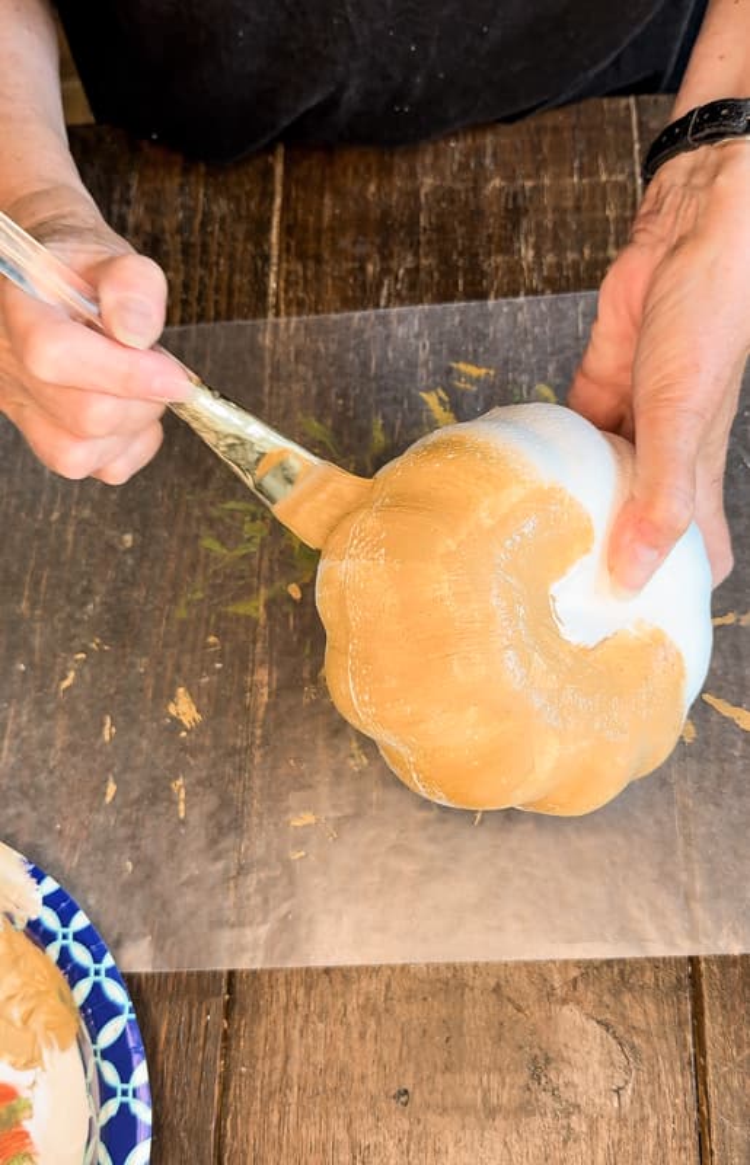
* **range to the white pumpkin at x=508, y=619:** 49.8 cm
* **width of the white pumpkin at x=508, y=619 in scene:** 12.5 cm
